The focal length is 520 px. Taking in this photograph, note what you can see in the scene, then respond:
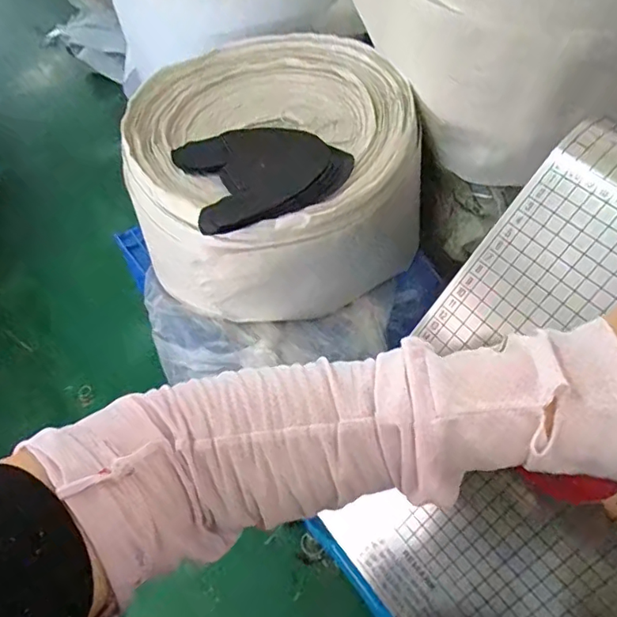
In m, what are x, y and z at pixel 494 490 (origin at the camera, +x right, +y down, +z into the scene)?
(0.123, 0.120, 0.342)

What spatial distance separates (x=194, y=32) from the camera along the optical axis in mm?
1064

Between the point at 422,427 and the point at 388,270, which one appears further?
the point at 388,270

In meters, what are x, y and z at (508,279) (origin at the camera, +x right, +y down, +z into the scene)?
(0.131, -0.019, 0.340)

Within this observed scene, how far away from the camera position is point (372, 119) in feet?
2.379

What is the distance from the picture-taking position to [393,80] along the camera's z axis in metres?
0.747

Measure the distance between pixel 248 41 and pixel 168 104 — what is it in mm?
168

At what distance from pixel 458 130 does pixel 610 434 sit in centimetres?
56.8

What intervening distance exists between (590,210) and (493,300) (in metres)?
0.079

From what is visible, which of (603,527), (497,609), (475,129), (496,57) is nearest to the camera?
(603,527)

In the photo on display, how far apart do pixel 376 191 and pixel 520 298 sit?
0.353m

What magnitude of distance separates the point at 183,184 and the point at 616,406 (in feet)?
1.935

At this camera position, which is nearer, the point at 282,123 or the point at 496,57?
the point at 496,57

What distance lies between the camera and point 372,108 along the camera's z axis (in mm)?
737

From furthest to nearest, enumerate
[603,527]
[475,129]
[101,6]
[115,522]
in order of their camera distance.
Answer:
1. [101,6]
2. [475,129]
3. [603,527]
4. [115,522]

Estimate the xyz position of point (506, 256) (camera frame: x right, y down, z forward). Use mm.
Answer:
(130, -34, 340)

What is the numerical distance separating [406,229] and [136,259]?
50.4 cm

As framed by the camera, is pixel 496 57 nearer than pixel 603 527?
No

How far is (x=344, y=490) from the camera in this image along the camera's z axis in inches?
10.88

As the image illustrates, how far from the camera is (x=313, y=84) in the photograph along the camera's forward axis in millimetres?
774

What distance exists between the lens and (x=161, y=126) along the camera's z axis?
0.749 m

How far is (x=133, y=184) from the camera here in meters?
0.740

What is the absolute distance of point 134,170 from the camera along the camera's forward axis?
71.7cm
